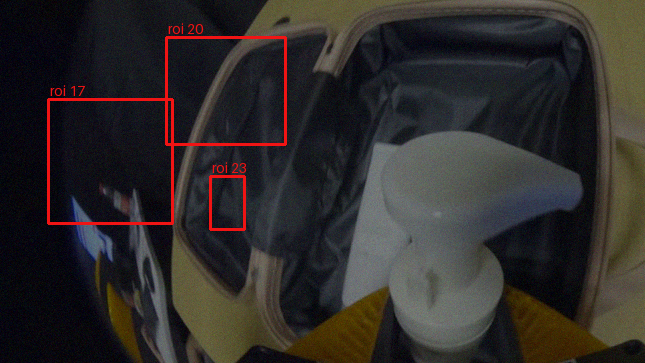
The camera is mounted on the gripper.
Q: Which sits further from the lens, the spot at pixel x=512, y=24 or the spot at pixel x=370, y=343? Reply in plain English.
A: The spot at pixel x=512, y=24 lies farther out.
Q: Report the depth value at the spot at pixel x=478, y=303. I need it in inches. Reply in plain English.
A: It's about 3.7in away.
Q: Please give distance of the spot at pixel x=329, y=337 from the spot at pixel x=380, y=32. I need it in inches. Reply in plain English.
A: Estimated: 11.3in.
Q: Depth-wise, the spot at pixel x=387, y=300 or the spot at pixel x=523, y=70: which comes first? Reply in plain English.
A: The spot at pixel x=387, y=300, it seems.
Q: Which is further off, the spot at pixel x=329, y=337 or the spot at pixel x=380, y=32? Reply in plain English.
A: That's the spot at pixel x=380, y=32.
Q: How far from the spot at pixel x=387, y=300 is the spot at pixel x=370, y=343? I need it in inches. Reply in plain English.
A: The distance is about 1.3in.
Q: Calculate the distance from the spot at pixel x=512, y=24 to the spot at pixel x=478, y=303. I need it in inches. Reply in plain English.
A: Close to 10.0in.
